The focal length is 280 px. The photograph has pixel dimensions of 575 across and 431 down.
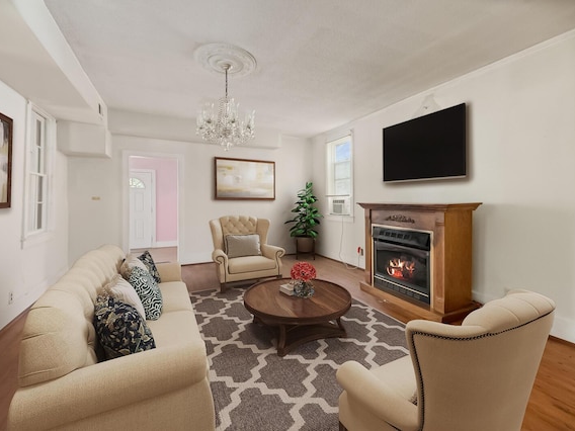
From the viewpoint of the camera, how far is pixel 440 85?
354cm

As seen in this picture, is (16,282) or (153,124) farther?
(153,124)

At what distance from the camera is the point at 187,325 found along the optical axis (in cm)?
185

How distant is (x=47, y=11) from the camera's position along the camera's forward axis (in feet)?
6.78

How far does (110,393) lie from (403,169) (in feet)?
13.1

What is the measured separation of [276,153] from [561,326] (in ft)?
16.5

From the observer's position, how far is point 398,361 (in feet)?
4.80

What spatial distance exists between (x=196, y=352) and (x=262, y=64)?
2854mm

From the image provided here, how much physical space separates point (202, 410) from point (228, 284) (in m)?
2.81

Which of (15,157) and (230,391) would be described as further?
(15,157)

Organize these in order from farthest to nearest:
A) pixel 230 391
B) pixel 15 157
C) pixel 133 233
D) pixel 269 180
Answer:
pixel 133 233, pixel 269 180, pixel 15 157, pixel 230 391

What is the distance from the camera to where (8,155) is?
2.65m

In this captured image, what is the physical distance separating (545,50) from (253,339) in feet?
12.4

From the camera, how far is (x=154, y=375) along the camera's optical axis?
109 centimetres

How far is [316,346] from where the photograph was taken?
236cm

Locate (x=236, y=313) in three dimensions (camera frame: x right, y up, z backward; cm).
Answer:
(-56, -107, -303)

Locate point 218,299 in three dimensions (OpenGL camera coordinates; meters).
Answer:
(-0.87, -1.05, -3.45)

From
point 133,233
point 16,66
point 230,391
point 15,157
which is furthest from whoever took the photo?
point 133,233

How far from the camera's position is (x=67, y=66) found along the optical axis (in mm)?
2520

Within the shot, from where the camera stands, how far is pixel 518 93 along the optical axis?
283 centimetres

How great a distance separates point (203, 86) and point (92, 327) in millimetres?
3136

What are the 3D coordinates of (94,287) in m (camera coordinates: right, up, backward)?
(-1.14, -0.43, -1.61)

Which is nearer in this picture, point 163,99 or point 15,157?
point 15,157
